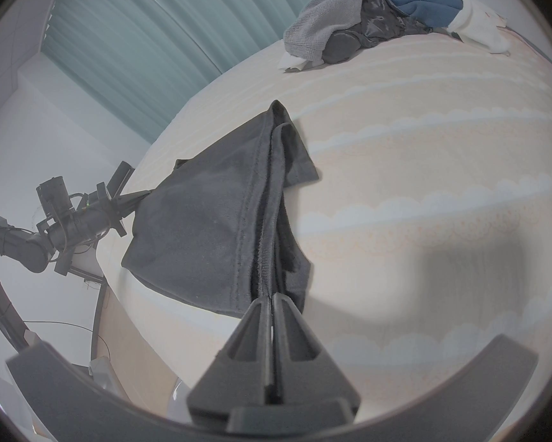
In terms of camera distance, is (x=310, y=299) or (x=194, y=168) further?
(x=194, y=168)

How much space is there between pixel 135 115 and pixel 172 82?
844mm

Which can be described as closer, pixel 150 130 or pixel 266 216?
pixel 266 216

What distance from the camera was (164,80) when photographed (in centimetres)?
111.3

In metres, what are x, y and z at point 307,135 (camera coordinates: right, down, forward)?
(0.032, -0.087, 0.155)

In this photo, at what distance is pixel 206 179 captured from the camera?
6.30 inches

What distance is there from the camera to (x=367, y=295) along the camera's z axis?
7.9cm

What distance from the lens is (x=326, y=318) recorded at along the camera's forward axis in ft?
0.275

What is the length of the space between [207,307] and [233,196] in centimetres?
9.1

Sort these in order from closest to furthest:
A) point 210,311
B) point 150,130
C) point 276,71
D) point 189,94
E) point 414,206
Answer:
point 414,206 < point 210,311 < point 276,71 < point 189,94 < point 150,130

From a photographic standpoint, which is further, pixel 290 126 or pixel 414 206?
pixel 290 126

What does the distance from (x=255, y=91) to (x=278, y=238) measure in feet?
1.130

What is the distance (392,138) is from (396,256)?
93mm

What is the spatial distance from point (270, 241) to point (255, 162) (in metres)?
0.070

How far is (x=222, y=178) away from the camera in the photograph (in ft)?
0.484

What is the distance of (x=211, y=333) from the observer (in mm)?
112

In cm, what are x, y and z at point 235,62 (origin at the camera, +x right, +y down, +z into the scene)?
(-33.2, -134.0, 102.9)

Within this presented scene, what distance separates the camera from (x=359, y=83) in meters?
0.151

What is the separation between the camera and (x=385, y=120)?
116 mm

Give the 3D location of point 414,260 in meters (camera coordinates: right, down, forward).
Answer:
(0.074, 0.022, 0.073)

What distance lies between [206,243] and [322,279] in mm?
93

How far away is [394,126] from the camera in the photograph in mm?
109

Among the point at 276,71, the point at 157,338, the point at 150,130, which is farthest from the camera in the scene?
the point at 150,130
